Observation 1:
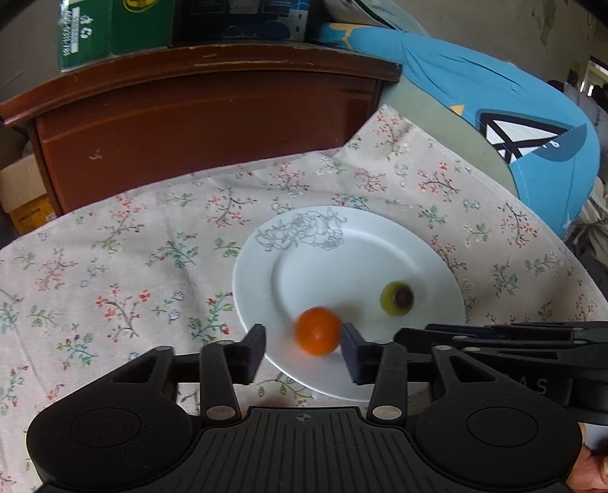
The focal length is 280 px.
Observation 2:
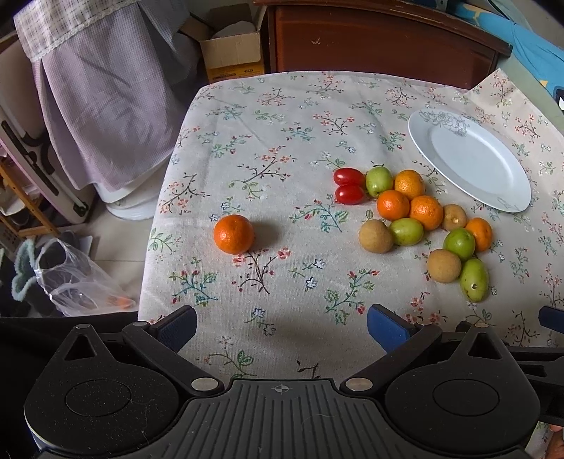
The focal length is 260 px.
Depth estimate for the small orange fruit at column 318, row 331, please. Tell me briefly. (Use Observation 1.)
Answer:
Looks like 0.183 metres.
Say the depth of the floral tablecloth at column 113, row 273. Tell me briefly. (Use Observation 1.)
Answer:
The camera is 0.215 metres from the floral tablecloth at column 113, row 273.
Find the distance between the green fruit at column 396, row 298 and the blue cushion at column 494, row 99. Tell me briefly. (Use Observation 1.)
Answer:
That's roughly 0.262 metres.
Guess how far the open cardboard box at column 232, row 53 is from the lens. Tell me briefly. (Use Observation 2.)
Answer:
The depth is 0.434 metres.
